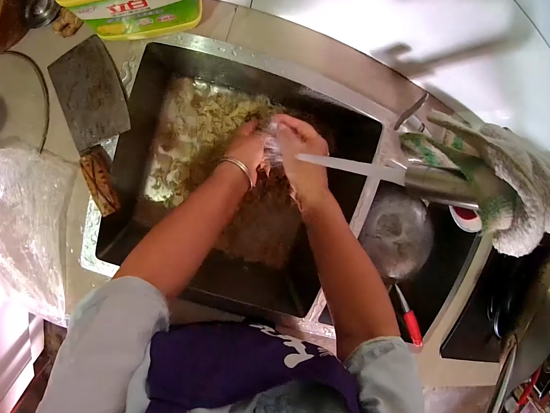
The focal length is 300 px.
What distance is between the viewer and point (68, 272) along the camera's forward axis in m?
0.419

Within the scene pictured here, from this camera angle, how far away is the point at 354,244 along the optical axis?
38.1 cm

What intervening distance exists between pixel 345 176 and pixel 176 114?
1.137 feet

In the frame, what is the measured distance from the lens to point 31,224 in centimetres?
37.6

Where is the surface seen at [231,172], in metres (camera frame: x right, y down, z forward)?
(-0.059, -0.047, 0.408)

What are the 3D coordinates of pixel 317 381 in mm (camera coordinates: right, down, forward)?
(51, 167, 257)

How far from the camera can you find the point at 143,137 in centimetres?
56.0

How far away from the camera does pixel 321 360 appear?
0.901ft

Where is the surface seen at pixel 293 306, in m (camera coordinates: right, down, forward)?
(0.039, 0.181, 0.526)

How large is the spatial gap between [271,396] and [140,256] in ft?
0.665

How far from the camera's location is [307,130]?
1.365ft

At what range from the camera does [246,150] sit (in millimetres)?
427

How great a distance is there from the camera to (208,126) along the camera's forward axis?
568mm

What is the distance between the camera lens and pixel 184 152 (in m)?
0.581
